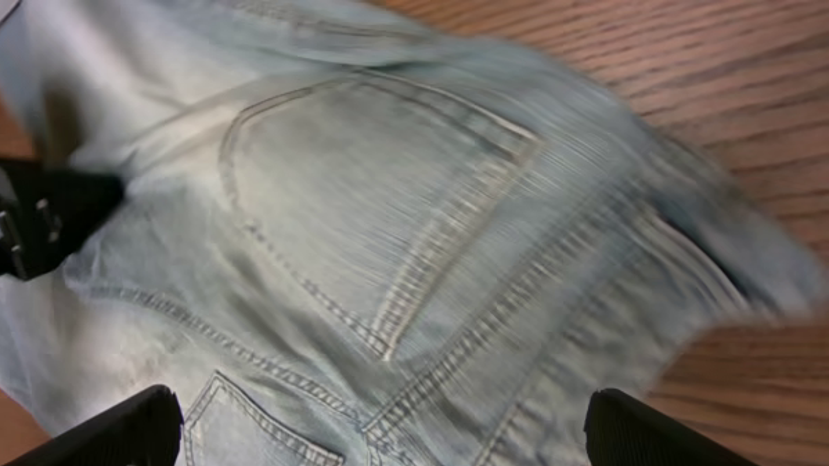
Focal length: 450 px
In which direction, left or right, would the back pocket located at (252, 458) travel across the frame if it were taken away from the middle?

left

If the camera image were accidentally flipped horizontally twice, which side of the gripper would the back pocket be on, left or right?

left

